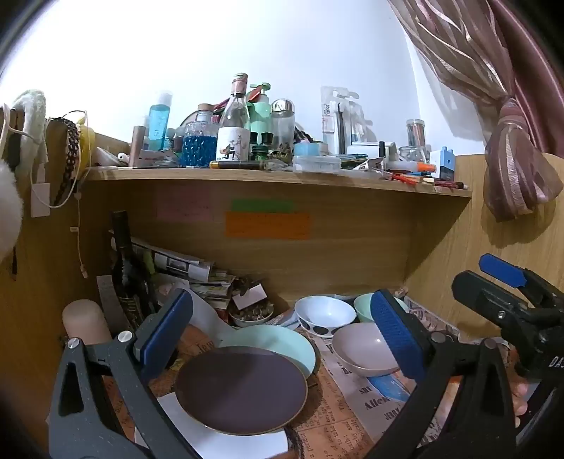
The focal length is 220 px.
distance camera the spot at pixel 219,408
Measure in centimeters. 21.0 centimeters
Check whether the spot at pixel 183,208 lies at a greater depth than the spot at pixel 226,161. Yes
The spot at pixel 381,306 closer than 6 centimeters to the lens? No
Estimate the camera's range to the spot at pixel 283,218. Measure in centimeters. 50.9 centimeters
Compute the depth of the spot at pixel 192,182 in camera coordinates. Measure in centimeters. 46.4 centimeters
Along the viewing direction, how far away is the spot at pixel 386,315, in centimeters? 8.9 centimeters
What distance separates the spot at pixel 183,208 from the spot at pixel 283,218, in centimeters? 24.2 centimeters
